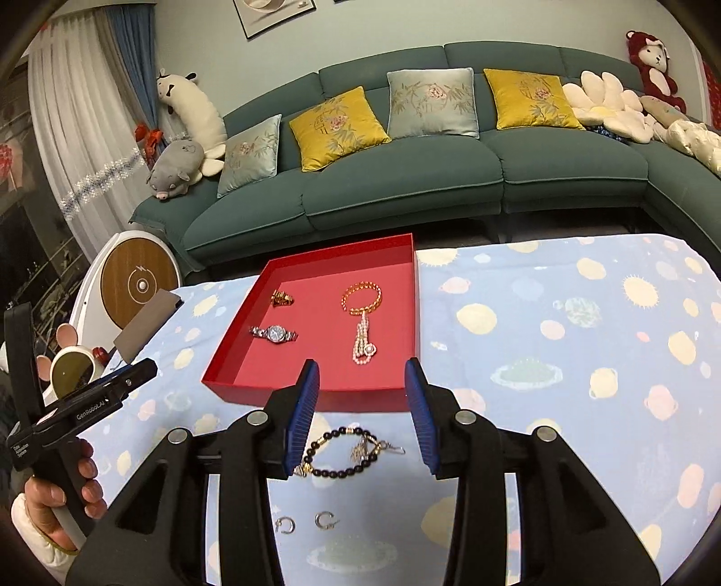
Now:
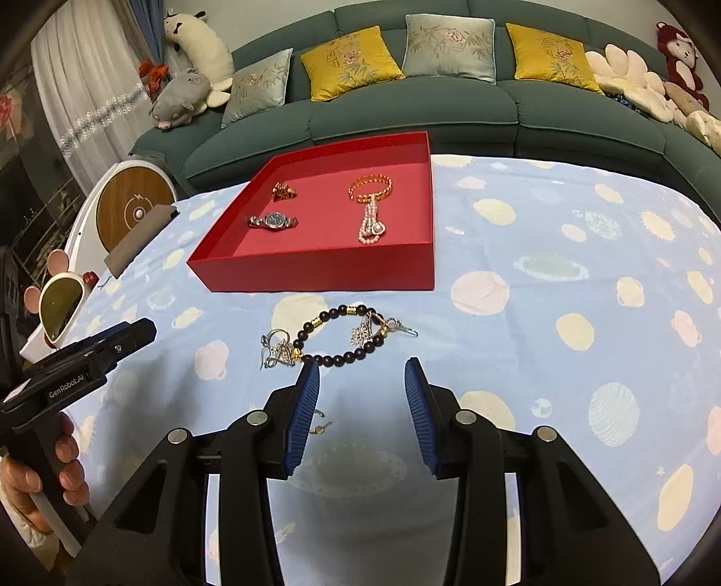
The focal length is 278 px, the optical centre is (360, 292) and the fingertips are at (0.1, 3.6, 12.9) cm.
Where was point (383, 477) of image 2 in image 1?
[380, 559]
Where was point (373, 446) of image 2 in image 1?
[371, 538]
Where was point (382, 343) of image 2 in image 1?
[376, 459]
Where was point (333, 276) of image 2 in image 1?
[333, 400]
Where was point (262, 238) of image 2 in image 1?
[265, 352]
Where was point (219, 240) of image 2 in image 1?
[227, 355]
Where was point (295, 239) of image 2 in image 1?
[295, 355]
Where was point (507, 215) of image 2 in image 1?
[488, 321]
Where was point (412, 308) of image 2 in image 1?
[401, 428]
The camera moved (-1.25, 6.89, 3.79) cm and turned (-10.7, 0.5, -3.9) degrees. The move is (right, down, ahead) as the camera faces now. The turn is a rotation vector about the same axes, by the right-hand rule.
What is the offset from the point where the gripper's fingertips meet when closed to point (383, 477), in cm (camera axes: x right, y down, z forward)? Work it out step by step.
Match in image 1: (380, 559)
Lens distortion: too large to triangulate
Estimated depth ~ 13.6 cm
Right of the camera ~ 1.3 cm
Down from the camera ~ 10.8 cm
From the fingertips = (right, down, depth) - fingertips = (1.3, 10.8, 13.6) - (0.1, 3.6, 12.9) = (1.2, 7.2, 0.7) cm
Between the fingers? no
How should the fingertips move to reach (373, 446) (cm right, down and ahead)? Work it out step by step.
Match in image 1: (371, 538)
Lens distortion: too large to triangulate
Estimated depth ~ 15.0 cm
Right of the camera ~ 0.8 cm
Down from the camera ~ 9.3 cm
From the fingertips = (right, down, depth) - fingertips = (0.8, 9.3, 15.0) - (0.1, 3.6, 12.9) = (0.7, 5.7, 2.1) cm
Between the fingers? no
